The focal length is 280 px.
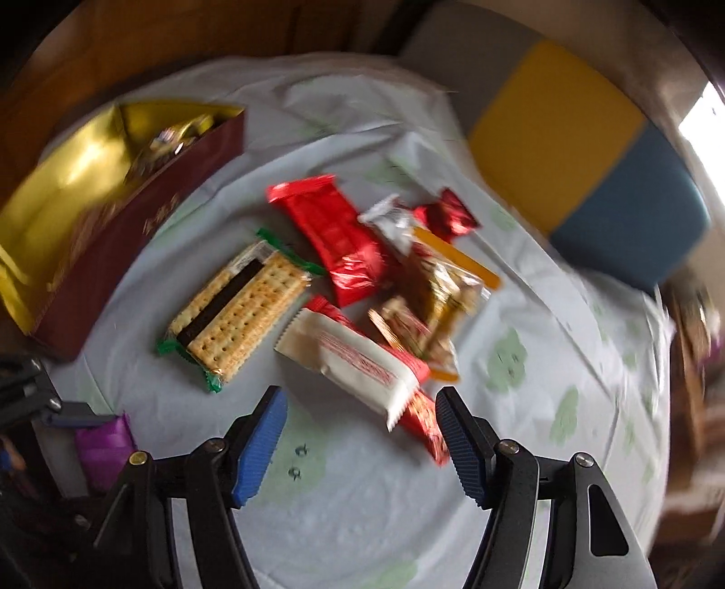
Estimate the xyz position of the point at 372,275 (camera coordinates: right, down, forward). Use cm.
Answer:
(0.9, -3.0, 20.3)

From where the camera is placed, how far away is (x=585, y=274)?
59.1 cm

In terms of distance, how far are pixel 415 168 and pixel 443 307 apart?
18.8 cm

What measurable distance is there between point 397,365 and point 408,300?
0.182ft

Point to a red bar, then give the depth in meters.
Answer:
(422, 422), 0.162 meters

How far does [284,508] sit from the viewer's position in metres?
0.13

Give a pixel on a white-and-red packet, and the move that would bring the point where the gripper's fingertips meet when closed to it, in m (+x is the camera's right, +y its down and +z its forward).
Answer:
[354,363], offset (-0.005, -0.011, 0.025)

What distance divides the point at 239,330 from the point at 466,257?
17.0 centimetres

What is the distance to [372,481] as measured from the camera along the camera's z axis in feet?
0.51

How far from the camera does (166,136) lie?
176 millimetres

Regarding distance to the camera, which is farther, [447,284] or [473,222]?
[473,222]

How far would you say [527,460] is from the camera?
2.61 inches

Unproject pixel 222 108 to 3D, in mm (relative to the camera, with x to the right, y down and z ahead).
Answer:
(-143, -217, 202)

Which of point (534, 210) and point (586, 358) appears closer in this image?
point (586, 358)

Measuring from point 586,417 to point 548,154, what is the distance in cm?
70.9

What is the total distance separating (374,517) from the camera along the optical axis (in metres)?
0.14

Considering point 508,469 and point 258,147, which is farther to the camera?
point 258,147

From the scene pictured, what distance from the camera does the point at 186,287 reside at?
0.17m

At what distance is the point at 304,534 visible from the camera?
5.05 inches
